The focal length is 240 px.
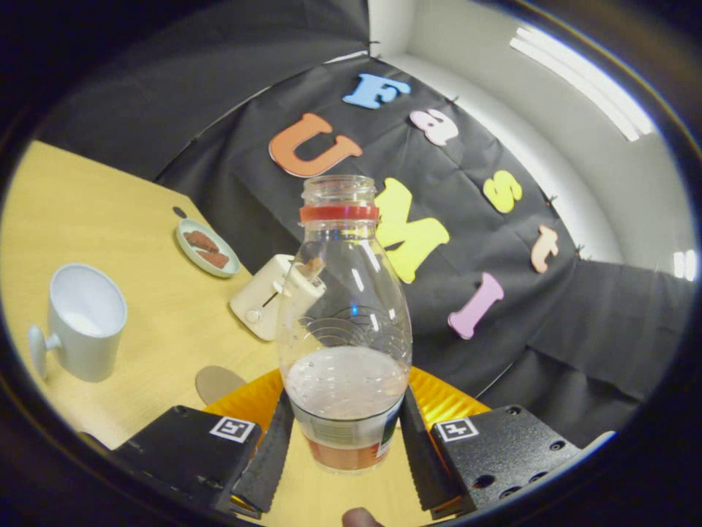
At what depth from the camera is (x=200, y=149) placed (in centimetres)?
78.2

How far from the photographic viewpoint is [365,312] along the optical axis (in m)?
0.088

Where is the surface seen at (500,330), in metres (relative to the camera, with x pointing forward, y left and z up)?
(0.881, -0.669, -0.333)

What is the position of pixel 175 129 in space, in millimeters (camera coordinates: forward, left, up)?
(631, 725, 657)

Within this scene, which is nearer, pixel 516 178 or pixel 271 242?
pixel 271 242

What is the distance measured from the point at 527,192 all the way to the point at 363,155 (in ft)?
3.000

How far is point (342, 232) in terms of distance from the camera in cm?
9.4

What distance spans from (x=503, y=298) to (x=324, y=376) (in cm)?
106.4

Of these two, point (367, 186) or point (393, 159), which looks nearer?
point (367, 186)

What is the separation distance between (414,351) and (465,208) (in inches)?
27.46

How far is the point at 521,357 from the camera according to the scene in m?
0.838

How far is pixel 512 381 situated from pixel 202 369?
115.6cm

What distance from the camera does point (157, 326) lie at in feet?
0.864

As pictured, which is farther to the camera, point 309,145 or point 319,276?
point 309,145

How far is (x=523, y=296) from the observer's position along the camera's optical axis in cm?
90.8

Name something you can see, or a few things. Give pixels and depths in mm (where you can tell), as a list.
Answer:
- cup (82, 320)
- bench (90, 212)
- yellow coaster (245, 401): 87 mm
- bottle (345, 329): 86 mm
- toaster (262, 296): 444 mm

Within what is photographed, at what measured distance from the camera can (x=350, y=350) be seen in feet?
0.281

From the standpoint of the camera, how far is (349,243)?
94 mm
